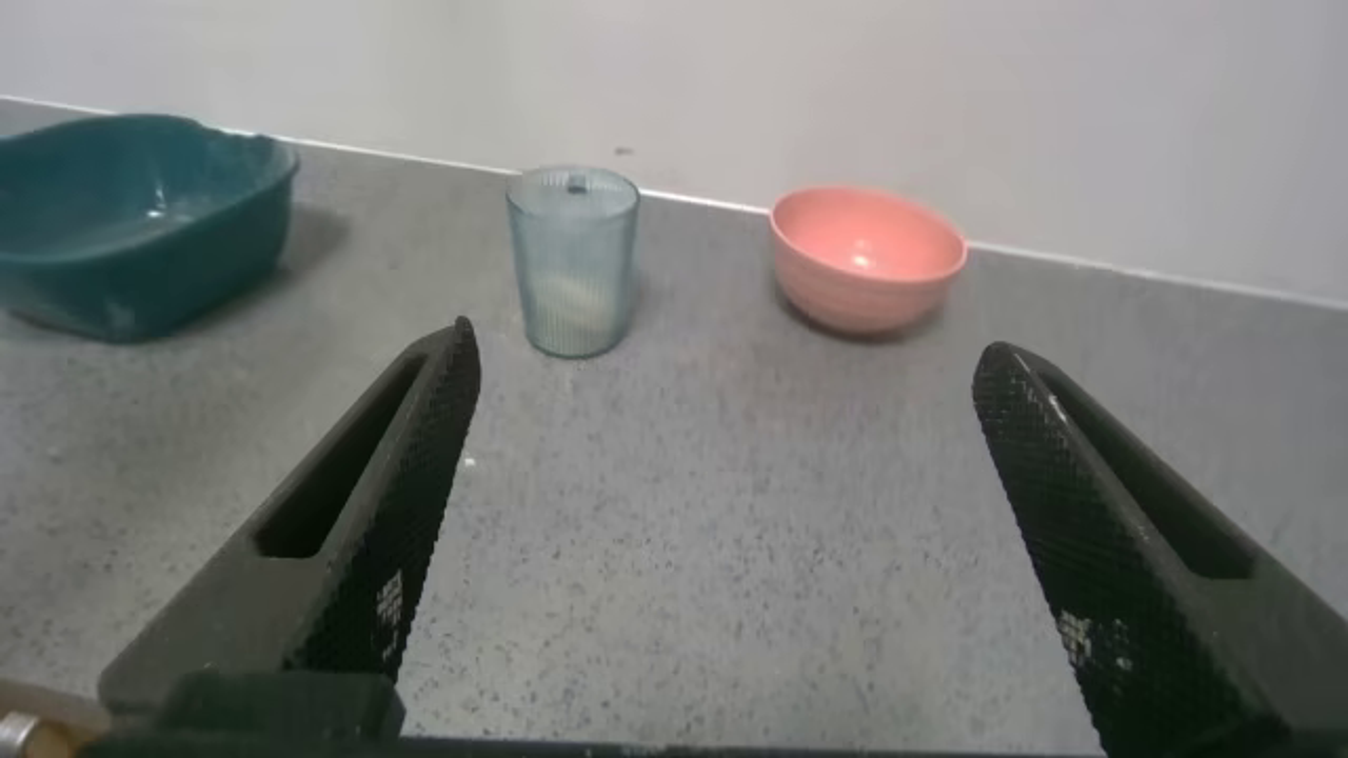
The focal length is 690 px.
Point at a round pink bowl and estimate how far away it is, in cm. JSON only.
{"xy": [868, 251], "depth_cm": 56.8}
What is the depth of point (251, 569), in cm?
7.0
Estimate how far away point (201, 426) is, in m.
0.402
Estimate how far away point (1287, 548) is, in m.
0.392
